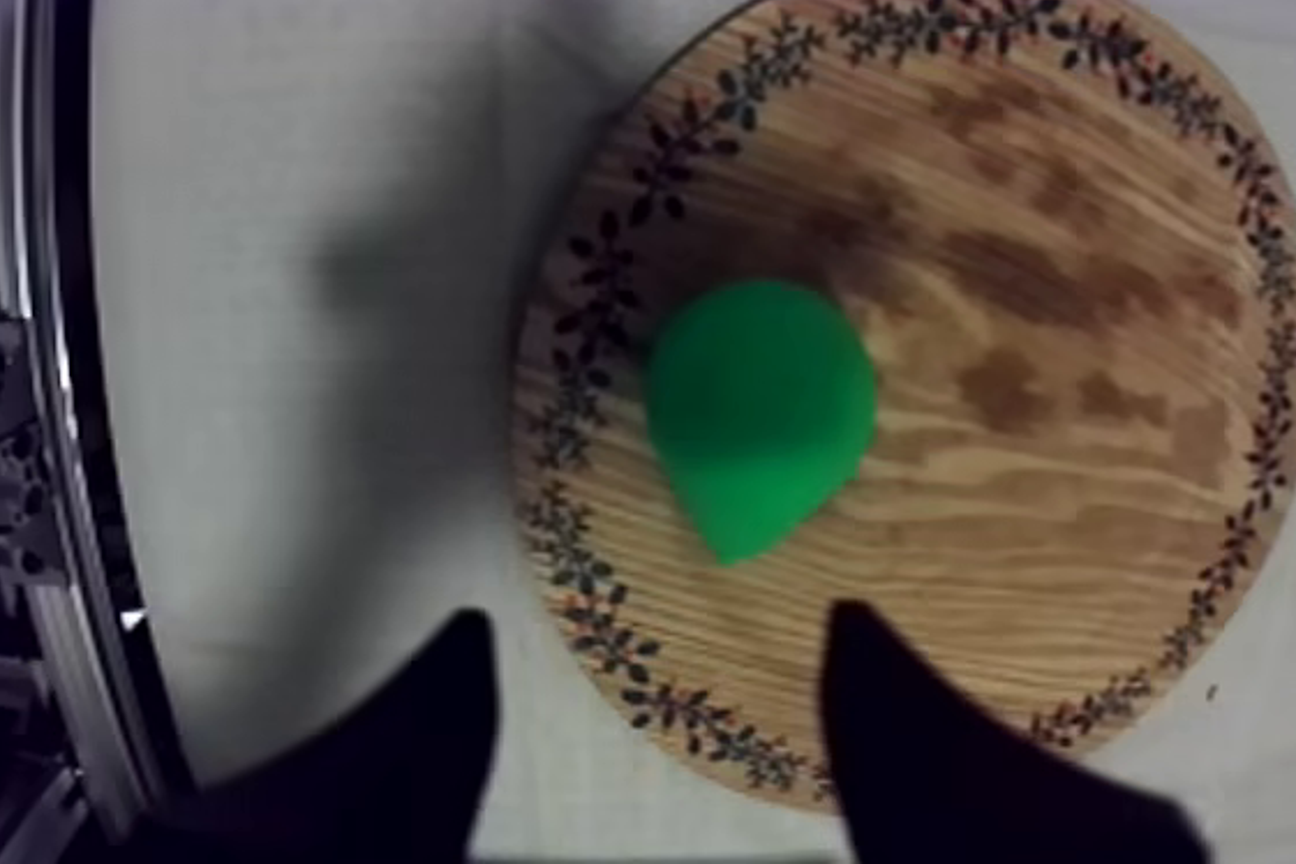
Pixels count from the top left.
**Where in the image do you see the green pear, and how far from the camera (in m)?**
(761, 416), 0.227 m

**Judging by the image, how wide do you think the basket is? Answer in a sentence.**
I can't find the basket in this picture.

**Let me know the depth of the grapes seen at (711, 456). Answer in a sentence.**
This photo doesn't show any grapes.

